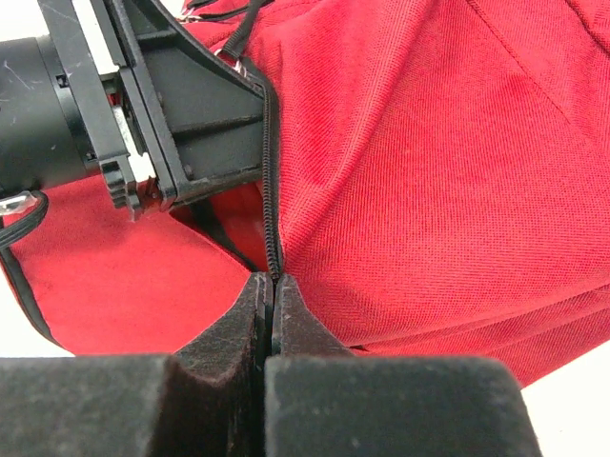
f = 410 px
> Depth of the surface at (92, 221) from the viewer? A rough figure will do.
11 inches
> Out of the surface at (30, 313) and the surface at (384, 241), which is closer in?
the surface at (384, 241)
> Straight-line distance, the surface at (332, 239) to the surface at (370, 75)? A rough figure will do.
3 inches
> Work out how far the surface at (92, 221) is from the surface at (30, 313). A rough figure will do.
3 inches
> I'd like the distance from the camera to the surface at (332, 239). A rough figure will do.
7 inches
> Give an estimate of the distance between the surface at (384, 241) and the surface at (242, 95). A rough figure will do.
4 inches
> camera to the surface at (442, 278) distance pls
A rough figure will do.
8 inches
